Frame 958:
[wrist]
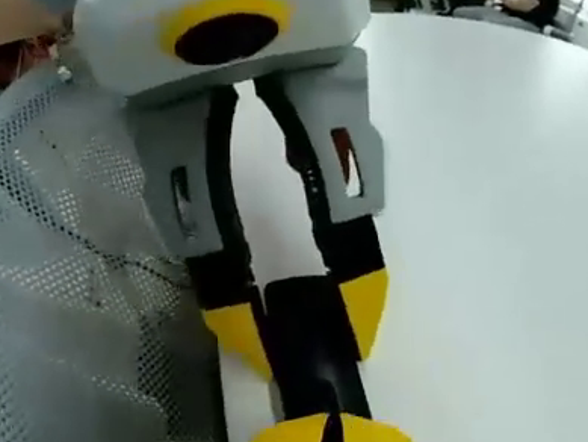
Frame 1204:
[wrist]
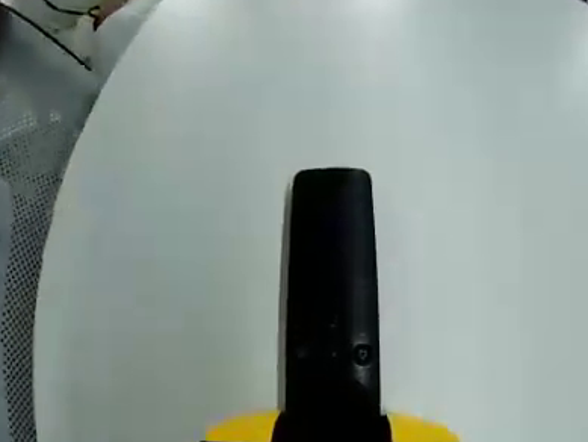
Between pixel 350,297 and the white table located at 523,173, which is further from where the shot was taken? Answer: the white table located at 523,173
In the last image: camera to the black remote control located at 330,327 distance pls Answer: approx. 11.5cm
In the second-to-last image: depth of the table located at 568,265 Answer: approx. 15.7cm
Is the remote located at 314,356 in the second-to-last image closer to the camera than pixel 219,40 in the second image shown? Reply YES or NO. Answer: YES
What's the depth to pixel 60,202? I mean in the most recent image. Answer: approx. 17.6cm
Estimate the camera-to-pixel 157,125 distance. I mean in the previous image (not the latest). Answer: approx. 10.4cm
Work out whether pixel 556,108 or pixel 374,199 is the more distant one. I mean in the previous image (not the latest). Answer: pixel 556,108
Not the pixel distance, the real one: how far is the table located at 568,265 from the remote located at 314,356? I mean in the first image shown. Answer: approx. 18.4cm
